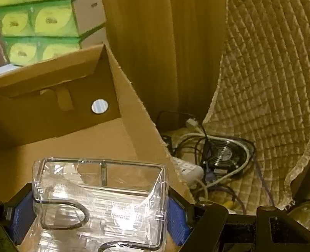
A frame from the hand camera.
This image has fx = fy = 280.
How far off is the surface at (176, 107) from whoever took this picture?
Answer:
Relative to the camera, the surface at (176, 107) sits at a depth of 98.4 cm.
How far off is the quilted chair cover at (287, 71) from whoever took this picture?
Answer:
Relative to the camera, the quilted chair cover at (287, 71) sits at a depth of 59.7 cm.
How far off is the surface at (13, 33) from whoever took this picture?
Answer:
Relative to the camera, the surface at (13, 33) sits at a depth of 59.2 cm.
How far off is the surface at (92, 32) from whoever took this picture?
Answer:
Relative to the camera, the surface at (92, 32) sits at a depth of 54.8 cm.
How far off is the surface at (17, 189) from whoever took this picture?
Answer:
Relative to the camera, the surface at (17, 189) sits at a depth of 35.1 cm.
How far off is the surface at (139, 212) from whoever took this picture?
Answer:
Relative to the camera, the surface at (139, 212) sits at a depth of 12.3 cm.
